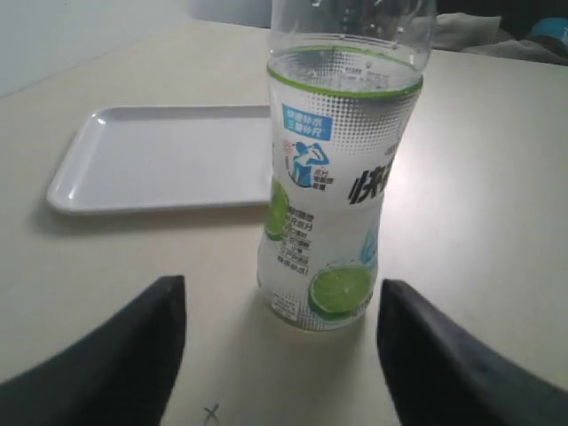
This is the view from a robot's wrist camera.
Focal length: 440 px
For the bottle at (337, 177) and the spot at (19, 98), which is farther from the camera?
Answer:
The spot at (19, 98) is further.
Next, the distance between the bottle at (337, 177) and the spot at (19, 98).
Answer:
Looks like 43.0 cm.
Is the spot at (240, 168) more than 20 cm from where the picture was taken?
Answer:
Yes.
How far off is the spot at (340, 131) from whoever took this picture?
Answer:
I'd say 17.0 cm.
Tell me if the spot at (201, 241) is nearer to the camera than 20 cm.
Answer:
No.
Work out whether the spot at (38, 102) or the spot at (237, 184) is the more distant one.
Answer:
The spot at (38, 102) sits farther back.
